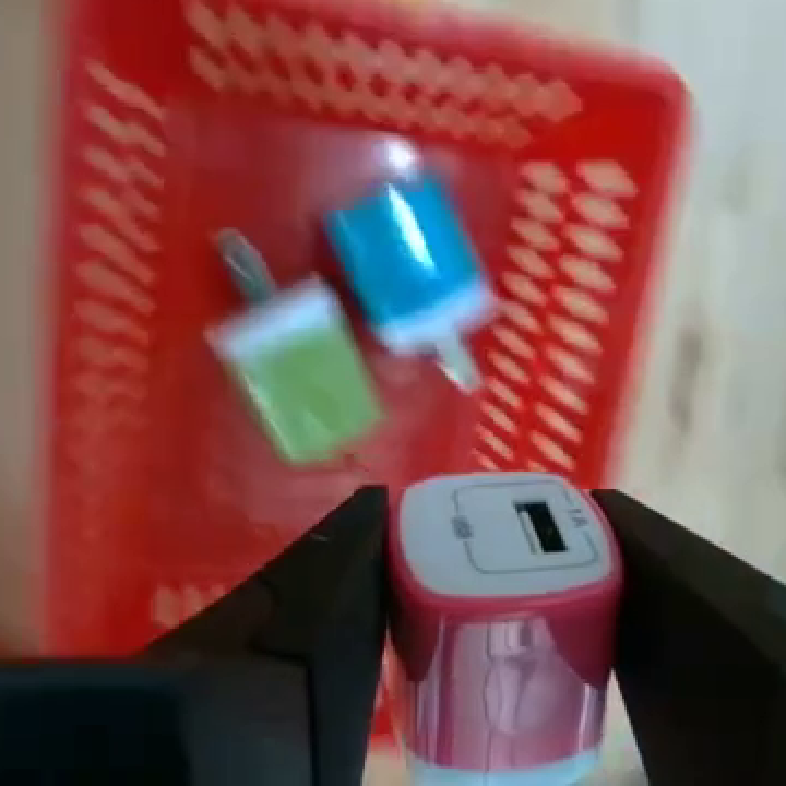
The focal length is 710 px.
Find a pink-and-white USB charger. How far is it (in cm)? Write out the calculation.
Pixel: (505, 623)
Edges: (391, 628), (614, 628)
Span in the image = 614 - 391 = 223 px
Actual span ≈ 2.7 cm
Depth = focal length * actual span / span in the image = 710 * 2.7 / 223 = 8.6 cm
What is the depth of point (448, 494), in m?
0.098
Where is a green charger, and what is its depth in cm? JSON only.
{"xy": [298, 372], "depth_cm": 15.7}
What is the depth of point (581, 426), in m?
0.162
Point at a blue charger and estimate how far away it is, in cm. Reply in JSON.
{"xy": [407, 263], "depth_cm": 15.8}
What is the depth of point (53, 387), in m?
0.170
